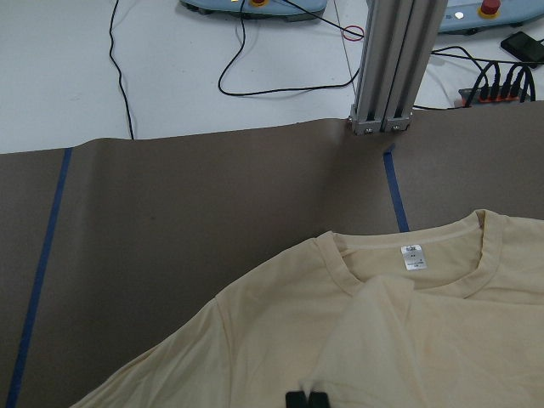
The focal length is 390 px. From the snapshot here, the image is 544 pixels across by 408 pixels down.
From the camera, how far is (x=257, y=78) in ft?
2.29

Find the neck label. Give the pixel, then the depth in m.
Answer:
[411, 256], 0.405 m

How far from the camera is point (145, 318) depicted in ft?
1.30

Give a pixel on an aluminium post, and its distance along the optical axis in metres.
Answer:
(386, 59), 0.384 metres

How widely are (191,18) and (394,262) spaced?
2.119 ft

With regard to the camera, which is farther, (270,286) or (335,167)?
(335,167)

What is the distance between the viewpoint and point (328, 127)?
1.616ft

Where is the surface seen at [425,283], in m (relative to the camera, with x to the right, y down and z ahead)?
(0.151, 0.080, 0.391)

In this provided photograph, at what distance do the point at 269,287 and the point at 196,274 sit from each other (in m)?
0.08

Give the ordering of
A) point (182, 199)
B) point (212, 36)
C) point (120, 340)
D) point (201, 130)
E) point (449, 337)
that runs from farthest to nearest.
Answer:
point (212, 36)
point (201, 130)
point (182, 199)
point (120, 340)
point (449, 337)

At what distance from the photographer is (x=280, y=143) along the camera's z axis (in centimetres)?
48.8

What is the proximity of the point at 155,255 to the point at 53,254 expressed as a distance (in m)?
0.12

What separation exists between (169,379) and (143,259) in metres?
0.13

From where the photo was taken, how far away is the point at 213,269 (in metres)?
0.42

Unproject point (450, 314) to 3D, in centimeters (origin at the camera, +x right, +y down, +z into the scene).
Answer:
(16.9, 10.7, 37.4)

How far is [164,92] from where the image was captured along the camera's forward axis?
0.69 metres

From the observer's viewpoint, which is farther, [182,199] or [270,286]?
[182,199]

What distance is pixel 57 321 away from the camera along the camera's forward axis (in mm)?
400

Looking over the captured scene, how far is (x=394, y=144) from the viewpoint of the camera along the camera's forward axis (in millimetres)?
473
